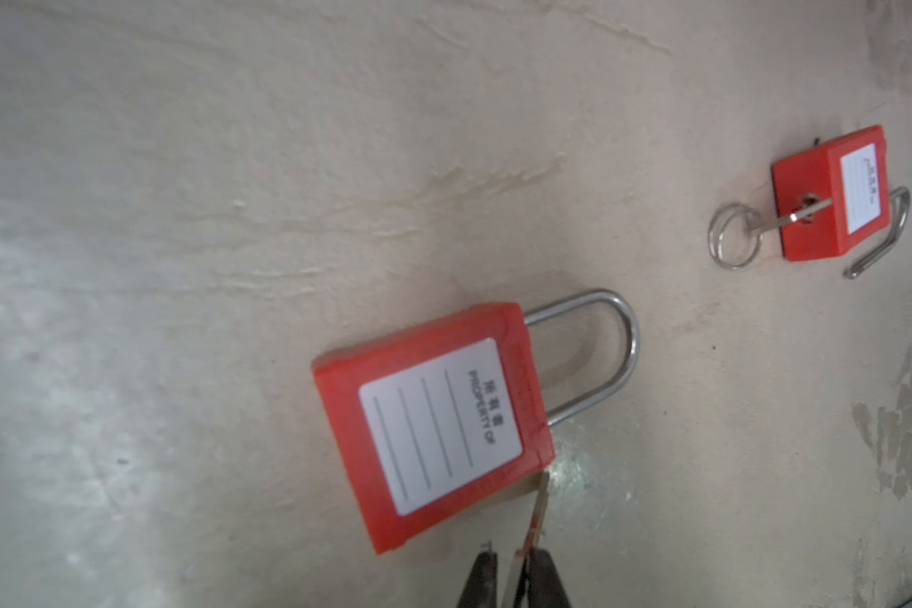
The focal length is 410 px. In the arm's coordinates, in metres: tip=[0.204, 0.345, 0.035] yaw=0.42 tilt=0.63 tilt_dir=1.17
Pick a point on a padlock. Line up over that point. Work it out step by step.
Padlock: at (434, 403)
Spot straight below the gripper: (474, 539)
Offset right in the picture ≈ -0.017 m
Offset up in the picture ≈ 0.040 m
Picture right, in the arm's axes = (cos(yaw), sin(yaw)) = (cos(0.42), sin(0.42)) = (0.913, 0.408)
Picture up, in the arm's axes = (-sin(yaw), cos(yaw)) = (-0.408, 0.913)
Move = offset right × picture right + offset up × picture up = -0.017 × (0.913, 0.408) + 0.040 × (-0.408, 0.913) = (-0.032, 0.030) m
Target = tip + move = (0.204, 0.345) + (-0.032, 0.030) = (0.172, 0.375) m
Distance to move = √((-0.032)² + 0.030²) = 0.044 m
Already lined up (within 0.02 m)? 0.044 ≥ 0.02, so no
